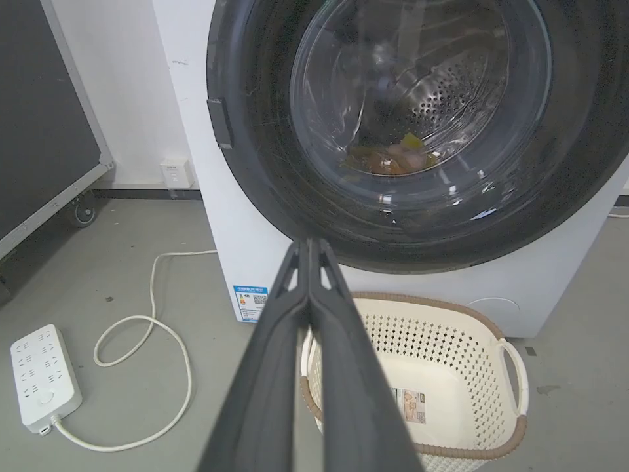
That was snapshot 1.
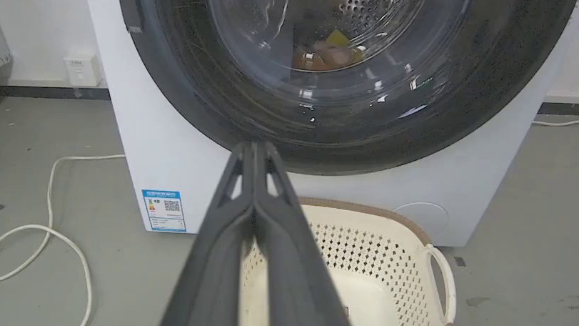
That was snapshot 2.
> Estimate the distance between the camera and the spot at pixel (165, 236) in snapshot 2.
Looks like 0.713 metres.
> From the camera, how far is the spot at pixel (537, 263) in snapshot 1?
Close to 0.517 metres.
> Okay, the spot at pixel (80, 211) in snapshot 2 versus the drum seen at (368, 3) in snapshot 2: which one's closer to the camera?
That's the drum seen at (368, 3) in snapshot 2.
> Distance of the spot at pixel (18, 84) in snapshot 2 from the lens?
It's about 1.086 metres away.
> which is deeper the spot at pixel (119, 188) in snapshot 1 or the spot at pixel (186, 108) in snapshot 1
It would be the spot at pixel (119, 188) in snapshot 1.
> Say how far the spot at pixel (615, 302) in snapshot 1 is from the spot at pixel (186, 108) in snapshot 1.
Around 0.984 metres.
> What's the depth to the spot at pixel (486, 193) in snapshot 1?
That's 0.427 metres.
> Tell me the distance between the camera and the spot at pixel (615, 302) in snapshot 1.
0.723 metres.
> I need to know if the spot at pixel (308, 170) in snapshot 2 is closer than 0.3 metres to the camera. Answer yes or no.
No
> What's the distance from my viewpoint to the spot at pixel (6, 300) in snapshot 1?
Somewhere near 0.840 metres.
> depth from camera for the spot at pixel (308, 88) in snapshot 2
Approximately 0.511 metres.
